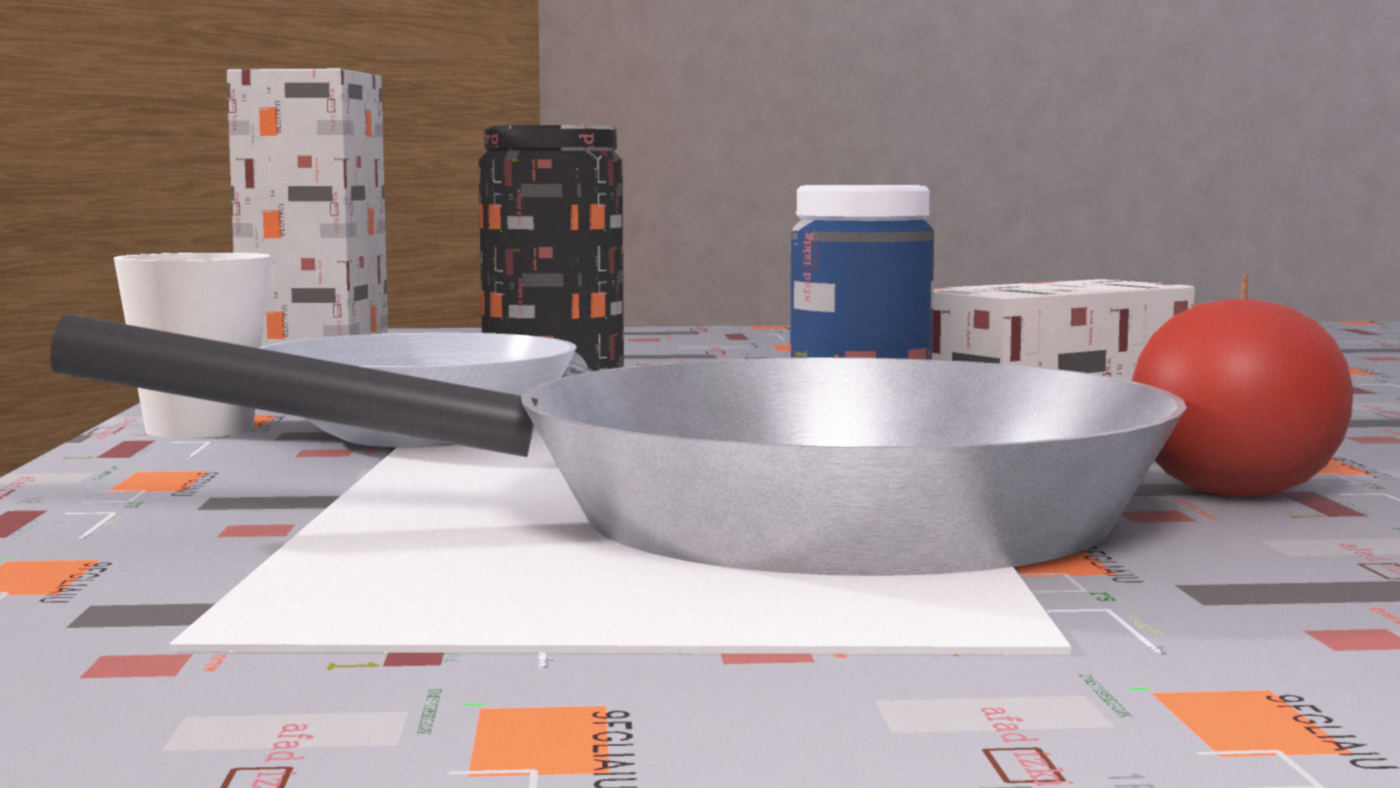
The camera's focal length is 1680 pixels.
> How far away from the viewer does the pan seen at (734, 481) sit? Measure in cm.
51.7
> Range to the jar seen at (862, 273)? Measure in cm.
74.2
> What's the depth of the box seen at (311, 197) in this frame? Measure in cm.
92.3
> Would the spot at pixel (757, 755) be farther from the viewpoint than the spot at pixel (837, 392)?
no
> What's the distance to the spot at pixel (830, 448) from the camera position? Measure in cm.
50.0
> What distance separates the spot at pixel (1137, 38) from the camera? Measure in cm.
370.3
